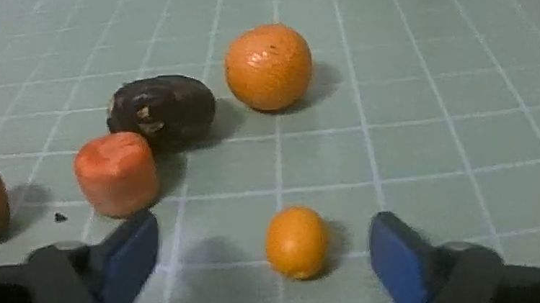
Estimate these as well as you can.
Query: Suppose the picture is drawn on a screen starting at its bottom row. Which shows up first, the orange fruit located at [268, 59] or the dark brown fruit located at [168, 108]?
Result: the dark brown fruit
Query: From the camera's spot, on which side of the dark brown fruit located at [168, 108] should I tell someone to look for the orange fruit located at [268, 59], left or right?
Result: right
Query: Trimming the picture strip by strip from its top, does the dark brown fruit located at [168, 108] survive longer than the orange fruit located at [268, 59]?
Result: yes
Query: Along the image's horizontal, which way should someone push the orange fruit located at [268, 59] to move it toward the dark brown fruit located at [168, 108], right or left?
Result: left
